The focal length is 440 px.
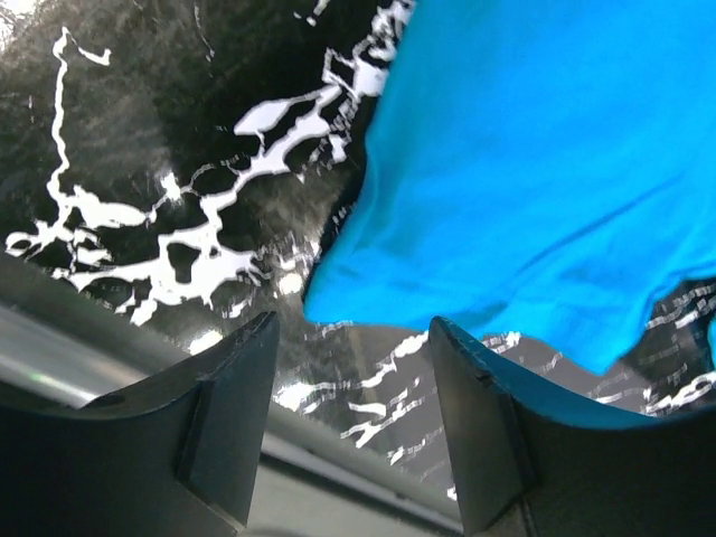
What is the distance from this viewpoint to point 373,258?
0.495 ft

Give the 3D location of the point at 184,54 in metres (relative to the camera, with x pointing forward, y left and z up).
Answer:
(0.105, 0.043, 0.053)

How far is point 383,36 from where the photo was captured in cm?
11.2

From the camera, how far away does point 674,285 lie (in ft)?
0.654

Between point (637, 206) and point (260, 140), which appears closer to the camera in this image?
point (260, 140)

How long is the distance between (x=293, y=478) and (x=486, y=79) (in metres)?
0.220

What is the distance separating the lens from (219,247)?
0.461 feet

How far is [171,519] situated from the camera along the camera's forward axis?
72mm

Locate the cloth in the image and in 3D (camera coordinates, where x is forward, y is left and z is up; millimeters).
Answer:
(537, 169), at (145, -59, 34)

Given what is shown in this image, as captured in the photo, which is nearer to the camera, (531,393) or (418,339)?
(531,393)

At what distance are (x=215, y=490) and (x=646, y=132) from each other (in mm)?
165

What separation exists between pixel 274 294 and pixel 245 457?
6.2cm

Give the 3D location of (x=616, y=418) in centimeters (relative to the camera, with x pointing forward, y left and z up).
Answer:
(6.7, -4.0, -2.3)

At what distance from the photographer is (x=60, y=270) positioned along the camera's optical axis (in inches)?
5.25

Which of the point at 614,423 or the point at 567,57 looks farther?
the point at 567,57

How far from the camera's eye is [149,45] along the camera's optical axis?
0.102 metres

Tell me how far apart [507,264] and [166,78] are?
0.130 metres

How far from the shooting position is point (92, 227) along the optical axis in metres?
0.127
